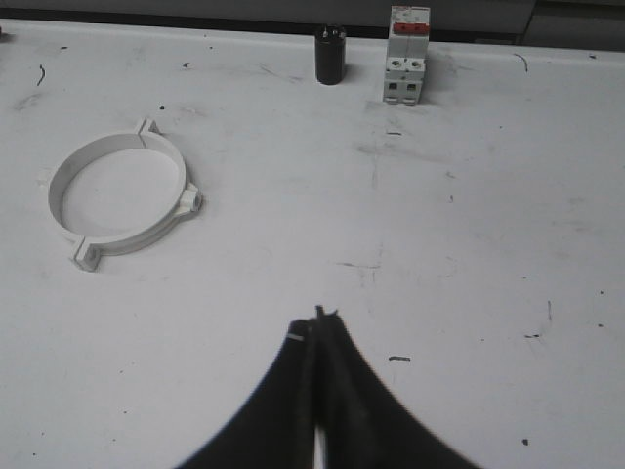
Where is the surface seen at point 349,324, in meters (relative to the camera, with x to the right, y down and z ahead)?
(0.030, 0.076, 0.361)

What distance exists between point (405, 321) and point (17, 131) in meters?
0.414

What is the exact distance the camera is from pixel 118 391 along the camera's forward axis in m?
0.343

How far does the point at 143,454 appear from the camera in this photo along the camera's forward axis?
1.050 ft

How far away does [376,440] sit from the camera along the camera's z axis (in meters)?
0.067

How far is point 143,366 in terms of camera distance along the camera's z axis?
35.1 cm

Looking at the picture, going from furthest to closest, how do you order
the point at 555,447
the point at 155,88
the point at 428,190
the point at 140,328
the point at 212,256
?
1. the point at 155,88
2. the point at 428,190
3. the point at 212,256
4. the point at 140,328
5. the point at 555,447

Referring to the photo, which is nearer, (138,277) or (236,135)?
(138,277)

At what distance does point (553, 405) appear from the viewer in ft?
1.068

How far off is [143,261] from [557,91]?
423 mm

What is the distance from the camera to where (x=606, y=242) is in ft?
1.277

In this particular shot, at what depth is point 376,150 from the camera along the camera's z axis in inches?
17.69

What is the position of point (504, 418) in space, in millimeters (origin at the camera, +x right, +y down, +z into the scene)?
(130, 130, 323)

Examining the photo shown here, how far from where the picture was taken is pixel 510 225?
40.1 centimetres

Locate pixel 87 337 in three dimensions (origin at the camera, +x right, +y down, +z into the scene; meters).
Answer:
(-0.167, 0.086, 0.365)

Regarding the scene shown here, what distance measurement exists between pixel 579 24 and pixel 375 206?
0.300 meters

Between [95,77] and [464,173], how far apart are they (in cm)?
39.2

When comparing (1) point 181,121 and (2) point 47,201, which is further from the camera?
(1) point 181,121

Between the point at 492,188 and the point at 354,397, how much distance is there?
0.381m

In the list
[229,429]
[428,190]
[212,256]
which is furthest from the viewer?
[428,190]

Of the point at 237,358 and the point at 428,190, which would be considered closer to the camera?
the point at 237,358

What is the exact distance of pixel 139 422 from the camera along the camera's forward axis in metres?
0.331

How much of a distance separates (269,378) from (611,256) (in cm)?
38.5
